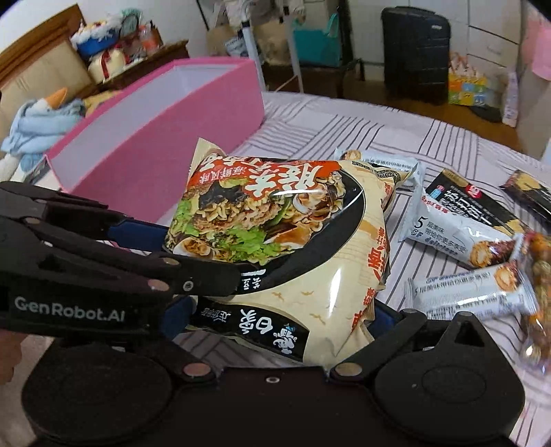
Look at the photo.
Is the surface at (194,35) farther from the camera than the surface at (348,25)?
Yep.
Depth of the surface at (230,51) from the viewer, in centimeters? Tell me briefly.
129.3 cm, roughly.
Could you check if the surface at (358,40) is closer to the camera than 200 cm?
Yep.
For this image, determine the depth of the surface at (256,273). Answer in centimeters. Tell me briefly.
Maybe 12.2 cm.
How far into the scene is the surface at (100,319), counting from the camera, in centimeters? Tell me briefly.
Estimated at 5.5 cm.
